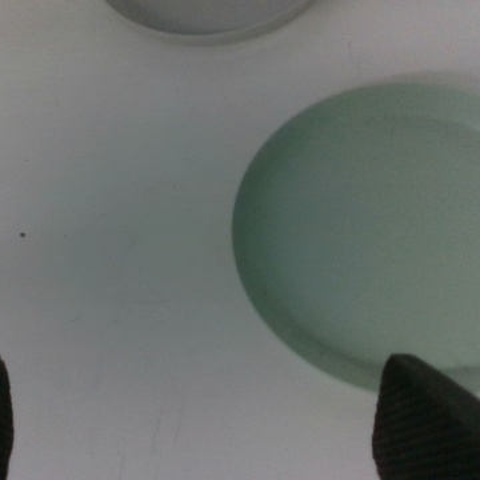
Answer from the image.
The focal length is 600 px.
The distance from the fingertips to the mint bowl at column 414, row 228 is 26 centimetres.
